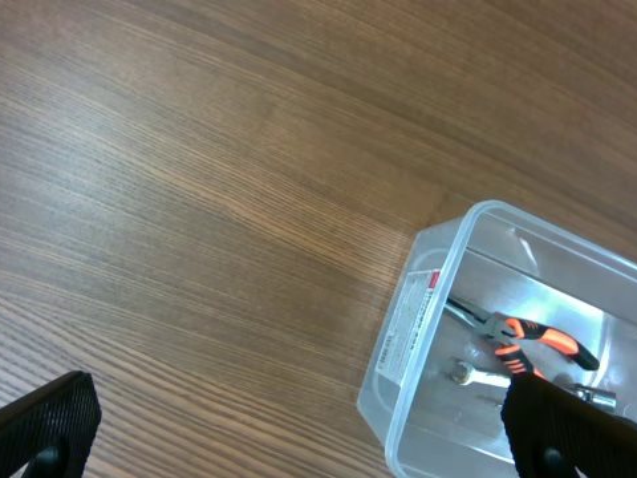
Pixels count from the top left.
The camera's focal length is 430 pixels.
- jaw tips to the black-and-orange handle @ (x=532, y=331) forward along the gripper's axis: 22.5 centimeters
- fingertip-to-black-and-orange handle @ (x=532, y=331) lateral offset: right 19.5 centimeters
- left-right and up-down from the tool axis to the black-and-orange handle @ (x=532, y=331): right 19.5 centimeters; down 15.9 centimeters
